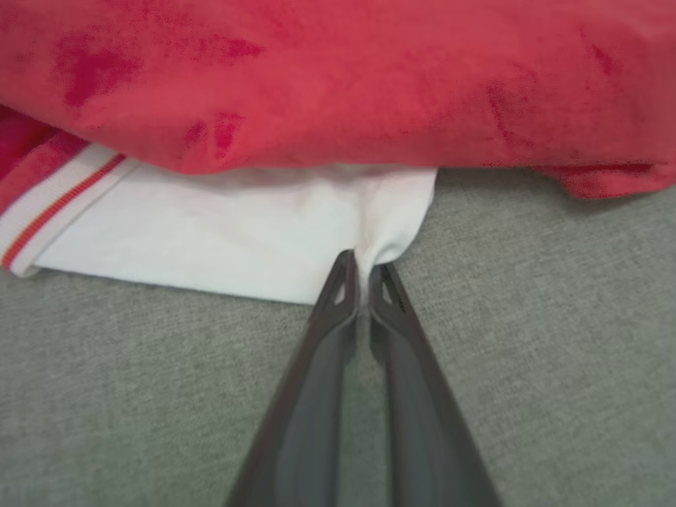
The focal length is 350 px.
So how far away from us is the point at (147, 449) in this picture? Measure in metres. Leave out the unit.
0.086

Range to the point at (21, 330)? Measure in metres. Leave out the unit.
0.095

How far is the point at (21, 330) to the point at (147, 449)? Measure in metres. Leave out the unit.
0.050

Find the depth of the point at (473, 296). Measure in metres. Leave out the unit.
0.103

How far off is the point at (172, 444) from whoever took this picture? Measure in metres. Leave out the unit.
0.087

